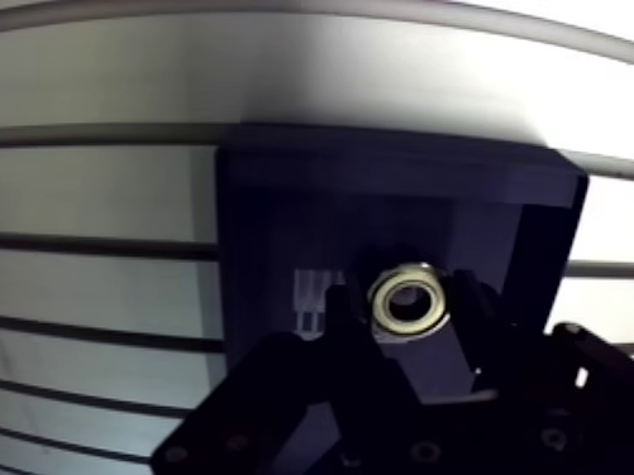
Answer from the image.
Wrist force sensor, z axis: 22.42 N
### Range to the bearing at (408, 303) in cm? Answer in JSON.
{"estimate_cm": 18.4}

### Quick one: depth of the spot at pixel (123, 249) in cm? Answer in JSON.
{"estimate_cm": 20.1}

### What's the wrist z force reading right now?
The wrist z force is reading 22.42 N.

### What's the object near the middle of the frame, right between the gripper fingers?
It's a shiny metal ring that looks like a ball bearing.

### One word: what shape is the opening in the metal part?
Round

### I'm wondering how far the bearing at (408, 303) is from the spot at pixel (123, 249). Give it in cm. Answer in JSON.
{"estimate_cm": 12.3}

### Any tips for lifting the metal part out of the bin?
Grip gently by its outer rim.

